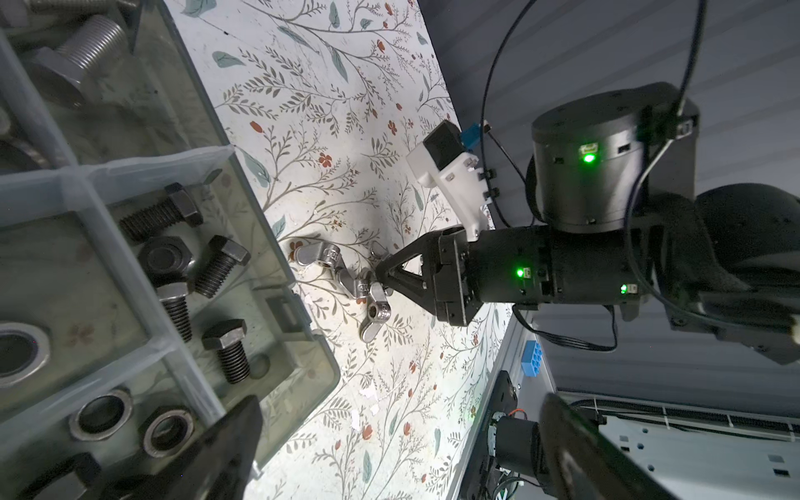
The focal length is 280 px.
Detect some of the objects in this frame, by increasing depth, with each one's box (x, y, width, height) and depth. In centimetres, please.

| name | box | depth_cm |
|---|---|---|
| metal washer | [68, 389, 65, 52] | 12.5 |
| silver hex bolt | [25, 15, 103, 93] | 12.9 |
| metal hex nut | [138, 236, 56, 45] | 13.7 |
| metal washer | [142, 408, 52, 50] | 14.0 |
| metal hex nut | [140, 406, 55, 52] | 14.3 |
| black hex bolt | [156, 280, 36, 62] | 14.7 |
| metal hex nut | [156, 280, 34, 22] | 14.9 |
| black hex bolt | [120, 183, 83, 59] | 15.3 |
| metal hex nut | [165, 182, 38, 45] | 15.5 |
| black hex bolt | [202, 319, 48, 65] | 16.2 |
| metal hex nut | [202, 319, 45, 31] | 16.2 |
| black hex bolt | [195, 235, 56, 64] | 17.0 |
| metal hex nut | [208, 235, 43, 30] | 17.1 |
| blue plastic block | [521, 340, 22, 37] | 54.9 |

